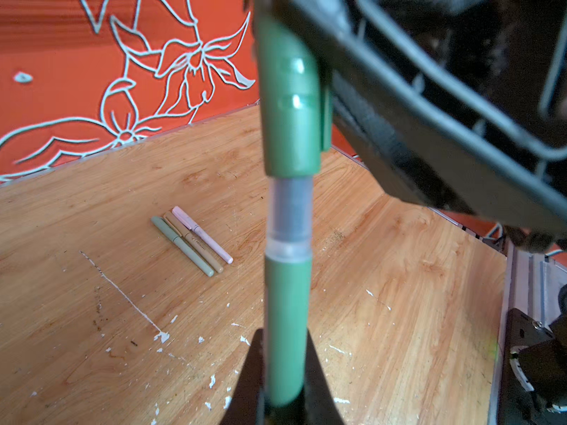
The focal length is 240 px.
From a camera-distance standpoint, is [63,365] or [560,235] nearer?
[560,235]

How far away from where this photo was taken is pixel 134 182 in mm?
433

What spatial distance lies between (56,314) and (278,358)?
35.8cm

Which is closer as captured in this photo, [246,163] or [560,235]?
[560,235]

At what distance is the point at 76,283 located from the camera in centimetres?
30.7

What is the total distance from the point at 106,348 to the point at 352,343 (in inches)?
11.88

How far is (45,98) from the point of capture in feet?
1.24

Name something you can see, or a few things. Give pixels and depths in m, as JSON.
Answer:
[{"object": "stiff dark green pen", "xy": [288, 294], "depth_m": 0.056}]

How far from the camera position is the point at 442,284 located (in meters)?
0.43

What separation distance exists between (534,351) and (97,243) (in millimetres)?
621

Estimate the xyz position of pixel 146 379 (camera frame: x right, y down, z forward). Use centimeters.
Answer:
(-15.0, 17.0, 26.2)

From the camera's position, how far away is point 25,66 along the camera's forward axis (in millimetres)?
342

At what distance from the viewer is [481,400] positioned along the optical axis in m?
0.32

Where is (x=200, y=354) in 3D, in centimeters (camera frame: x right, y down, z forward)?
(-9.9, 15.8, 28.7)

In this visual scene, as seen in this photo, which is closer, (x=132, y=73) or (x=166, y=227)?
(x=166, y=227)

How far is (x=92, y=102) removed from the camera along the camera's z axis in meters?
0.43

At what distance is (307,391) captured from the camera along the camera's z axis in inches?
2.70

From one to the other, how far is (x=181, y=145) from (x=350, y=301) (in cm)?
45.8
